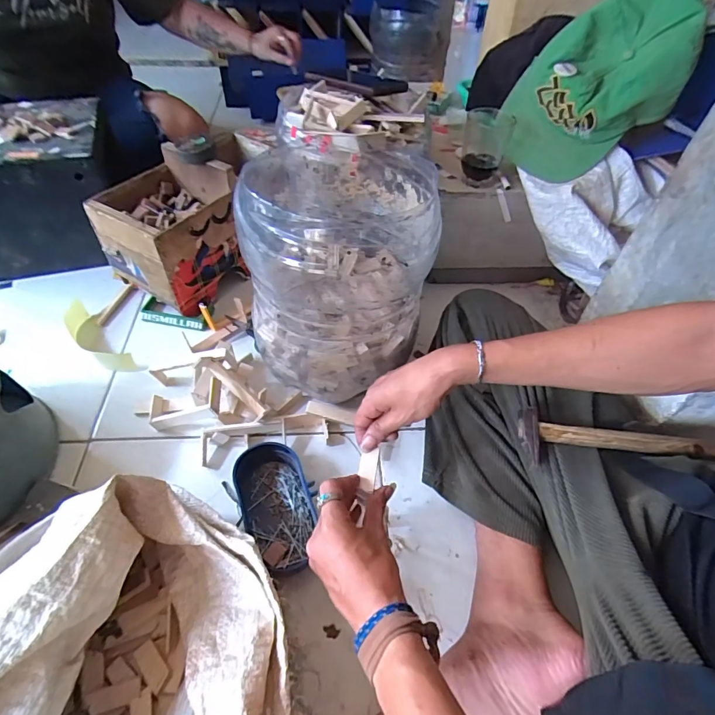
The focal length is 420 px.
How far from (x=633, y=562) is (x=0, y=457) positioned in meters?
0.641

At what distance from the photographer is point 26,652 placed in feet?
0.986

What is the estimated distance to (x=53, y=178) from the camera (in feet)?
2.228

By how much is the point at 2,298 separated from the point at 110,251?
0.223 metres

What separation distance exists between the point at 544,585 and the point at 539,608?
0.076ft

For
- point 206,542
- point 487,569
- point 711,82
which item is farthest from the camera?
point 711,82

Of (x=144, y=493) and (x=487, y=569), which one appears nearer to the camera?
(x=144, y=493)

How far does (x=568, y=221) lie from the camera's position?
642 millimetres

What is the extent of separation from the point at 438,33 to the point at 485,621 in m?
1.248

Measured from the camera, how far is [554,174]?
2.182ft

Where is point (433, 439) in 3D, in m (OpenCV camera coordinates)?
(0.108, 0.117, 0.603)

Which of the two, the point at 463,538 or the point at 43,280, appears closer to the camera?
the point at 463,538

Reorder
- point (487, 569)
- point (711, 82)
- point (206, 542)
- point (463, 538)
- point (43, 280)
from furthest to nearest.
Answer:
point (43, 280), point (711, 82), point (463, 538), point (487, 569), point (206, 542)

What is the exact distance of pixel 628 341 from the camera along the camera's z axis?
0.383m

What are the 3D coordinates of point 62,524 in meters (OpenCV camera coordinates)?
(-0.248, 0.141, 0.357)

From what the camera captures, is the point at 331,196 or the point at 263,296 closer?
the point at 263,296

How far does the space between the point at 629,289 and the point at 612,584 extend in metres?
0.392

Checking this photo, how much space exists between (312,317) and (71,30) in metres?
0.838

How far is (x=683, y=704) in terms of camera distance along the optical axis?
258 mm

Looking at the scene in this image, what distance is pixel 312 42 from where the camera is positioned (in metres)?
1.190

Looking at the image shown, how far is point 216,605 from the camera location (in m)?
0.398

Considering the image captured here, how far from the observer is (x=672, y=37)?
0.543 m

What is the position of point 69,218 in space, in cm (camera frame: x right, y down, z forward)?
(-49.6, -23.9, 73.1)
